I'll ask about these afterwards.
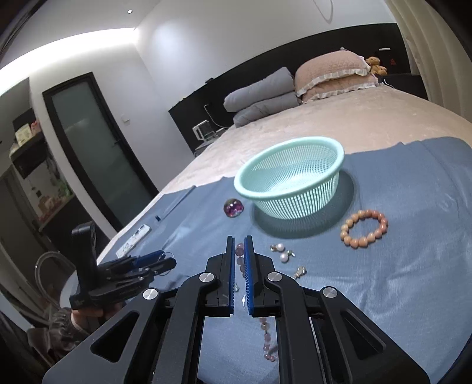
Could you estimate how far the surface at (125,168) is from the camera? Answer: approximately 1.69 metres
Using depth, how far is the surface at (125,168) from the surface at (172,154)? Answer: approximately 0.68 metres
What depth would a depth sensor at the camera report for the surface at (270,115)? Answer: approximately 1.33 metres
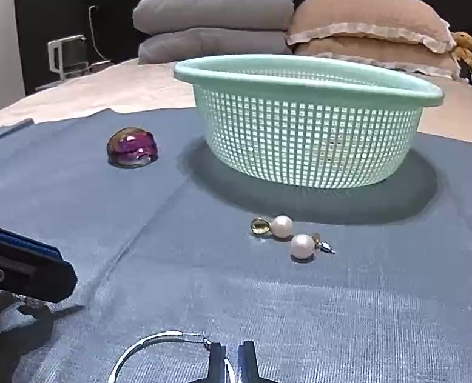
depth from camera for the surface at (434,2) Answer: approximately 1.47 metres
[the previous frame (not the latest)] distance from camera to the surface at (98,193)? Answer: approximately 1.41 metres
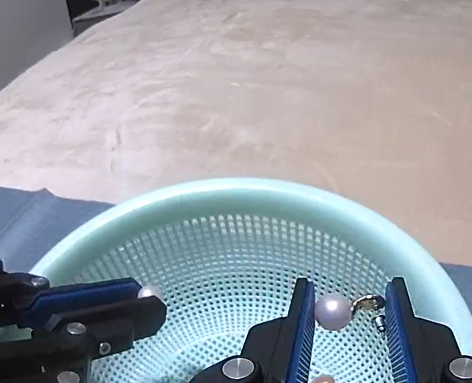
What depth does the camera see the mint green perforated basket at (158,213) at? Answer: approximately 0.22 metres
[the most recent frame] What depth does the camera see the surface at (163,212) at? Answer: approximately 0.22 metres
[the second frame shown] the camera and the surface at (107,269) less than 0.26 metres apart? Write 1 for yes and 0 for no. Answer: 1
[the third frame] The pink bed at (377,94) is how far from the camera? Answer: approximately 0.42 metres
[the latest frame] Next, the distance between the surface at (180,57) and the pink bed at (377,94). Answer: approximately 0.35 metres
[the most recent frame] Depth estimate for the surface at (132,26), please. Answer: approximately 0.94 metres
